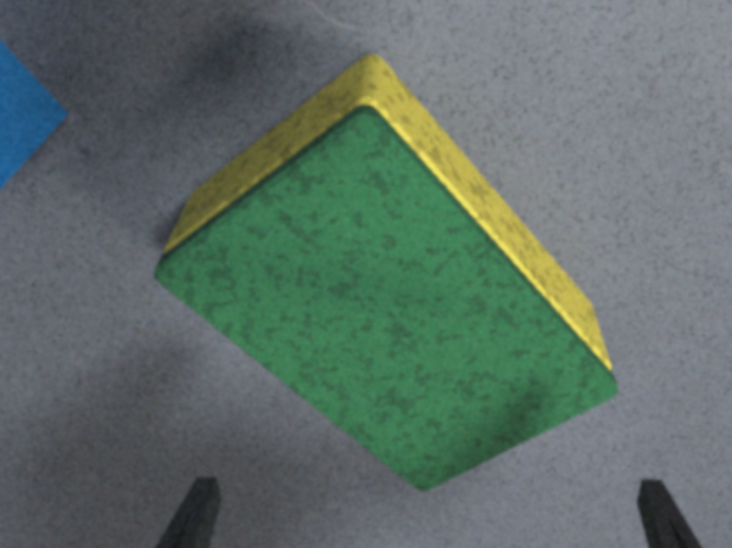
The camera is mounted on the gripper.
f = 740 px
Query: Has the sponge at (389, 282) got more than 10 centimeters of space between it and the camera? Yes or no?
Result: yes
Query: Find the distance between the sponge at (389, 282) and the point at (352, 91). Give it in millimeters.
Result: ~37 millimeters
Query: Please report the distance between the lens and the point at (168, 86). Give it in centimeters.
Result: It's 15.8 centimeters away.
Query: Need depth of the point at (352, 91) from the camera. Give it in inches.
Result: Approximately 5.4 inches.
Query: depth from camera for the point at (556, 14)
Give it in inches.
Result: It's roughly 5.7 inches from the lens.
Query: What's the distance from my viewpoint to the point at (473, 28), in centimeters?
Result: Maybe 14.7 centimeters.
